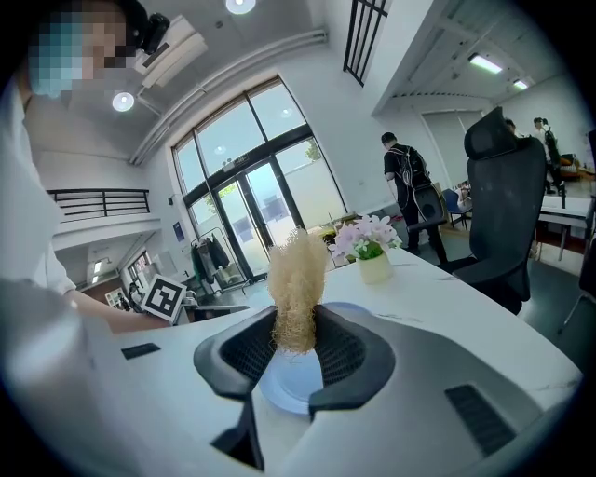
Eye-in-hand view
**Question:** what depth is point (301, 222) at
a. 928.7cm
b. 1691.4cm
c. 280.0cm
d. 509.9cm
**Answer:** c. 280.0cm

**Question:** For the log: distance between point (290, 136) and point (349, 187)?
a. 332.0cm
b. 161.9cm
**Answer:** b. 161.9cm

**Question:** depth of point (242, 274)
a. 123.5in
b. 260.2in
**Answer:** a. 123.5in

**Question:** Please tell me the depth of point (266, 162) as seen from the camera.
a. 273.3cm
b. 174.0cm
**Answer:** a. 273.3cm

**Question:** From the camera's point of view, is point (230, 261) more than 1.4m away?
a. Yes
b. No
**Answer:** a. Yes

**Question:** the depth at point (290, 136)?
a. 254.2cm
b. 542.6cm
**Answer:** a. 254.2cm

